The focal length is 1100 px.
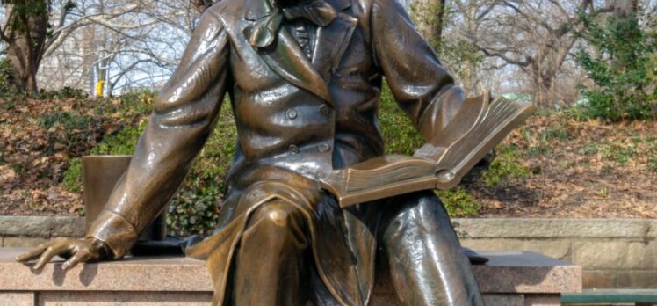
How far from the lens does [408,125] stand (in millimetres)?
8399

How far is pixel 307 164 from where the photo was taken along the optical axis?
13.5ft

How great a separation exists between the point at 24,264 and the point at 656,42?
9.47 m

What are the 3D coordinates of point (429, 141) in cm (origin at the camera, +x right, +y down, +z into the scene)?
(38, -4, 412)

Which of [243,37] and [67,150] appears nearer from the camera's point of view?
[243,37]

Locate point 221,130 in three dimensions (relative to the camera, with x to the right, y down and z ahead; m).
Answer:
(-0.86, -0.18, 8.87)

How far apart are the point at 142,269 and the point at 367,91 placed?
1.11 m

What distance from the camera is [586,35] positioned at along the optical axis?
14.1 m

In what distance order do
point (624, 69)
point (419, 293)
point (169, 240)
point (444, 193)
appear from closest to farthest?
1. point (419, 293)
2. point (169, 240)
3. point (444, 193)
4. point (624, 69)

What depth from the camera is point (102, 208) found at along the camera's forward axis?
4342 millimetres

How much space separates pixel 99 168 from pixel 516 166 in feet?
18.4

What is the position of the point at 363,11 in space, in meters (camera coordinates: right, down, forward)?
(0.13, -0.54, 4.27)

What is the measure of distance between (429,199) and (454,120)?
1.04ft

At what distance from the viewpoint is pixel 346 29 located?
4.21m

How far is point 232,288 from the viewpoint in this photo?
12.8 feet

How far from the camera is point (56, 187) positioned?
926 centimetres

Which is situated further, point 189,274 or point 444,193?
point 444,193

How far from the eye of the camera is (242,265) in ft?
12.4

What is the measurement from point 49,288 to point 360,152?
1.30 m

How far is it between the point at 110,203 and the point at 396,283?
3.72ft

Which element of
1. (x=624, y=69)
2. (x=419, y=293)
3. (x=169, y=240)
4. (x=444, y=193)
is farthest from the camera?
(x=624, y=69)

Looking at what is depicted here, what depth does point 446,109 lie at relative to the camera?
4.23 metres

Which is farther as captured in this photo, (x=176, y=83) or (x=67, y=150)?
(x=67, y=150)
